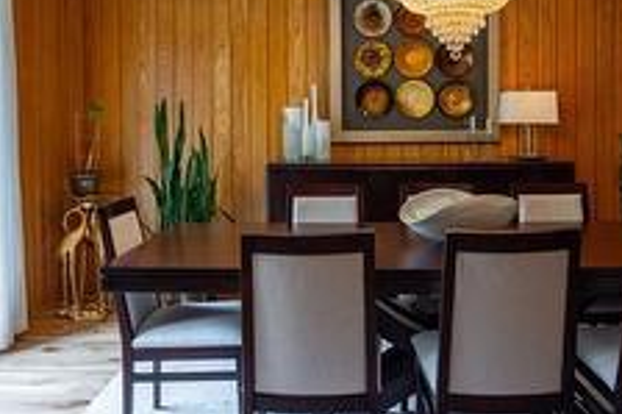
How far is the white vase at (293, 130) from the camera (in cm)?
482.4
